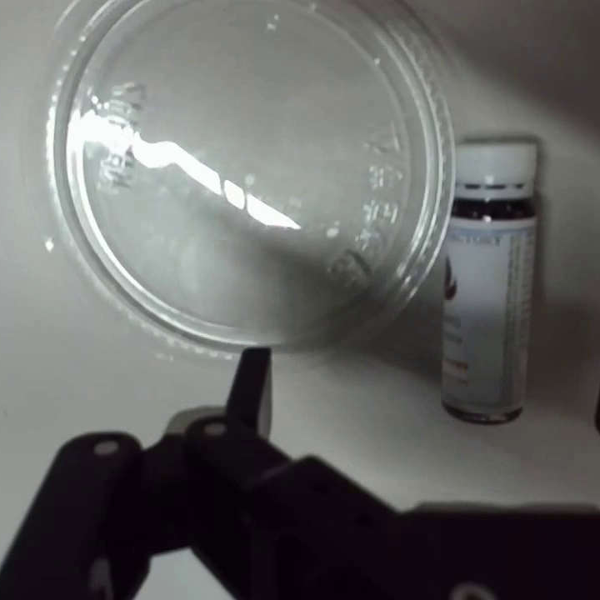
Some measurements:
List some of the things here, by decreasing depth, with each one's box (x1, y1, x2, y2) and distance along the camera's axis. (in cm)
1. clear plastic lid: [43, 0, 452, 352]; 18.3 cm
2. small bottle: [442, 142, 538, 424]; 16.9 cm

